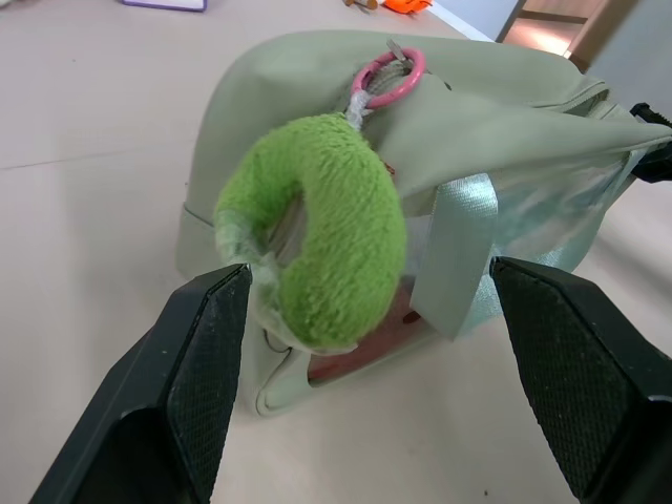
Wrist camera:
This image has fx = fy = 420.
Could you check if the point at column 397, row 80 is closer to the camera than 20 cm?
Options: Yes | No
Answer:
Yes
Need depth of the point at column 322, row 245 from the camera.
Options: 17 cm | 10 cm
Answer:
10 cm
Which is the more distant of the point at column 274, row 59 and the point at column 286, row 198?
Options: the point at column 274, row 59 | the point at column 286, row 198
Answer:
the point at column 274, row 59
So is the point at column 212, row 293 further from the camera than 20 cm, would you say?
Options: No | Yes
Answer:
No
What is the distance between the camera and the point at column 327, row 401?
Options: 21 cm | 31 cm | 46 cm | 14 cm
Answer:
21 cm
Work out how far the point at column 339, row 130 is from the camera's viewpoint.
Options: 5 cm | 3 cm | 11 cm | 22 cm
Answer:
11 cm
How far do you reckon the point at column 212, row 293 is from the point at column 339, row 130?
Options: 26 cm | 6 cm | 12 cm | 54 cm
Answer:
6 cm
